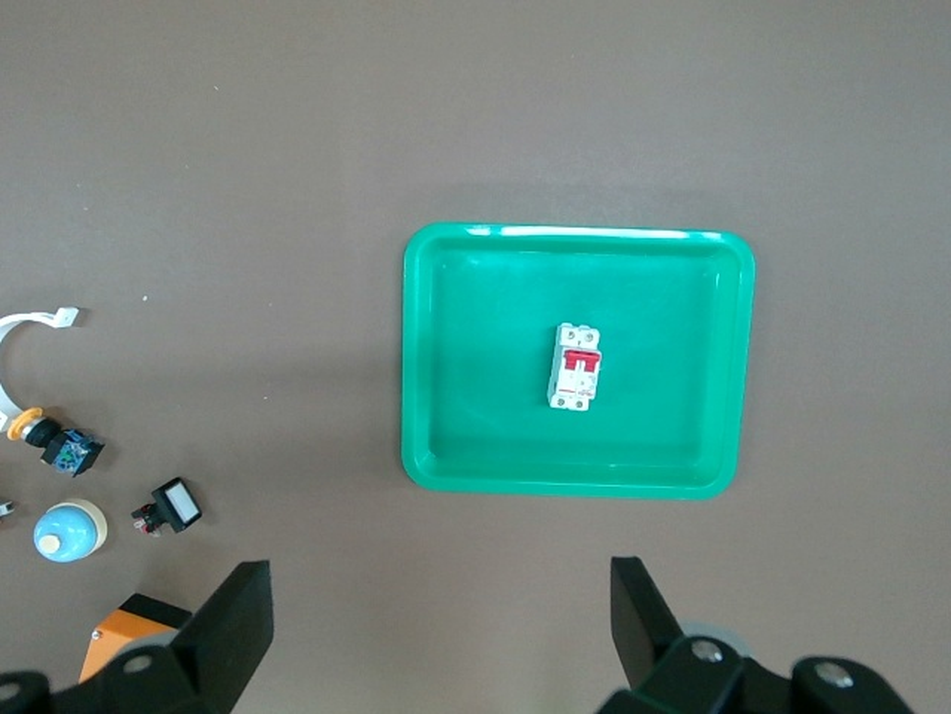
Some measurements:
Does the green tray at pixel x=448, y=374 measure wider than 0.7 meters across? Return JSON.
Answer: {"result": false}
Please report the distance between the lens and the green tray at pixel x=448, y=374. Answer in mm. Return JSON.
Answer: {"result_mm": 589}
